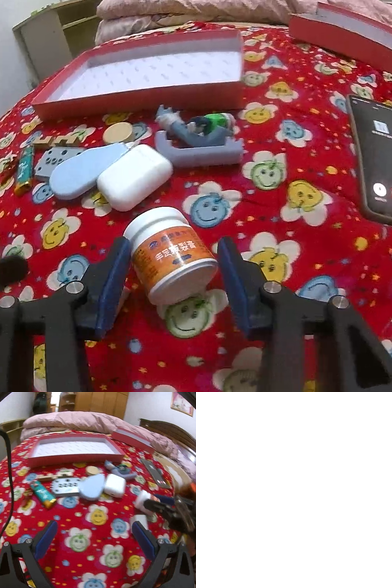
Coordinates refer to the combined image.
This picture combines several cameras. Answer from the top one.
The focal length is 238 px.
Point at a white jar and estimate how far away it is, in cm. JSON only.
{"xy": [174, 256], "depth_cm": 10.7}
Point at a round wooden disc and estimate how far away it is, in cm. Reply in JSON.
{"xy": [117, 133], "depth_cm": 22.2}
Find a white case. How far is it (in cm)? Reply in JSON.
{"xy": [135, 176], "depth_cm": 17.2}
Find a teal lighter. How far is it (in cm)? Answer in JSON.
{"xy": [25, 168], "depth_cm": 22.7}
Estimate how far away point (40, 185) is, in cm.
22.0
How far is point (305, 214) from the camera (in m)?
0.135
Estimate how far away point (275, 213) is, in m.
0.150
